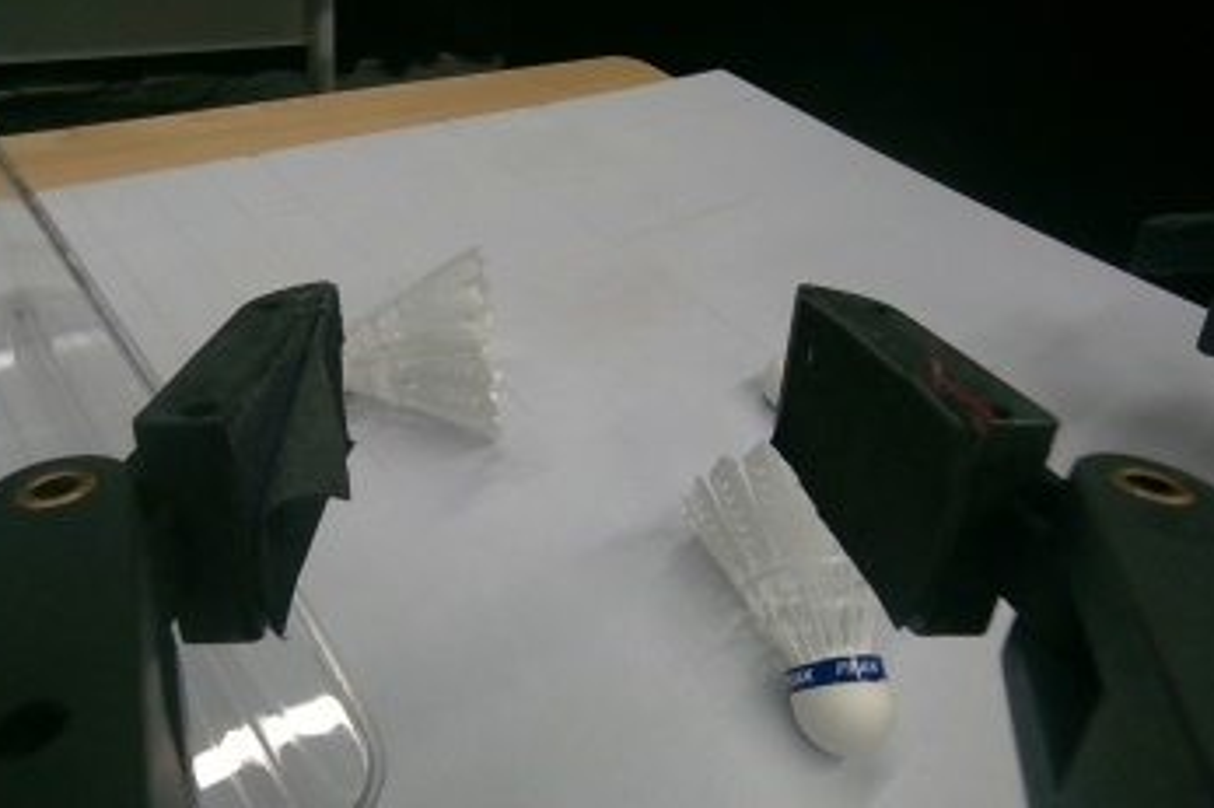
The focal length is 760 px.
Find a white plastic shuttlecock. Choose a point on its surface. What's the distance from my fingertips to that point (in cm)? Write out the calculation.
Where the fingertips would meet: pixel (559, 356), depth ≈ 10.8 cm
White plastic shuttlecock: pixel (757, 526), depth ≈ 21.2 cm
Forward = object depth - fingertip depth = 21.2 - 10.8 = 10.4 cm
Right of the fingertips ≈ 6.0 cm
Down from the fingertips ≈ 4.3 cm
Straight-line distance = √(forward² + right² + down²) = √(10.4² + 6.0² + 4.3²) = 12.8 cm
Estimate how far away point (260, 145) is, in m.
0.439
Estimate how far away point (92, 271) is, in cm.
30.4
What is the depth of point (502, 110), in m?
0.539
